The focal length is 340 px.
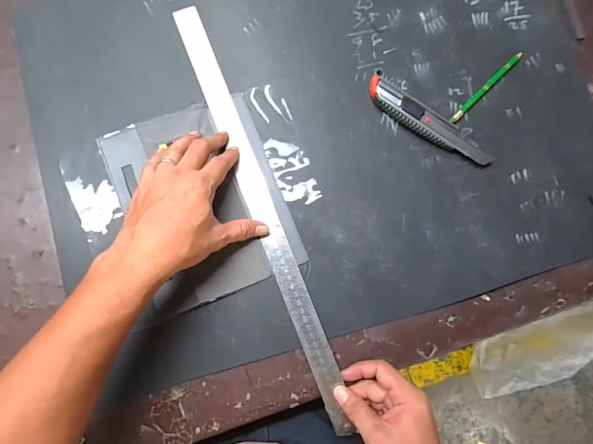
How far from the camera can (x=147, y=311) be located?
1.197ft

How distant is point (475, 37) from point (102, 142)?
1.576ft

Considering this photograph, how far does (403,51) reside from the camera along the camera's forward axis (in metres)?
0.43

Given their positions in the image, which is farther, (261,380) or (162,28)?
(162,28)

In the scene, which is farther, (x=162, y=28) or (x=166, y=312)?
(x=162, y=28)

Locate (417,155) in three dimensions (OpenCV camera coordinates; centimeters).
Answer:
(14.9, -8.2, 41.0)

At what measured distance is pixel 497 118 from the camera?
0.42 m

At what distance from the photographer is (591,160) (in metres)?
0.42

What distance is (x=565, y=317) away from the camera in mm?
1064

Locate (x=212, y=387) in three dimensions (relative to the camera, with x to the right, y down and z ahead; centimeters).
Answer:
(-9.2, 18.2, 36.7)

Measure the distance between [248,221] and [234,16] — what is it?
26.0 cm

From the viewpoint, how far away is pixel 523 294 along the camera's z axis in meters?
0.40

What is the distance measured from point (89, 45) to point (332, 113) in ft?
0.98

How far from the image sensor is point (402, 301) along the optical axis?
0.39m

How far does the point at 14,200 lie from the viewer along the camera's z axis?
38.0 centimetres

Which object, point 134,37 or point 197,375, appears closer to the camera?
point 197,375

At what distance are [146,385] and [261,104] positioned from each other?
0.34 metres

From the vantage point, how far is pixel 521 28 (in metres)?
0.44

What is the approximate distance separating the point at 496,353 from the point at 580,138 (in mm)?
948

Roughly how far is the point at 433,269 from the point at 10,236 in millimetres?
476

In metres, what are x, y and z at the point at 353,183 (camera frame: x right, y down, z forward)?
(0.069, -0.046, 0.401)
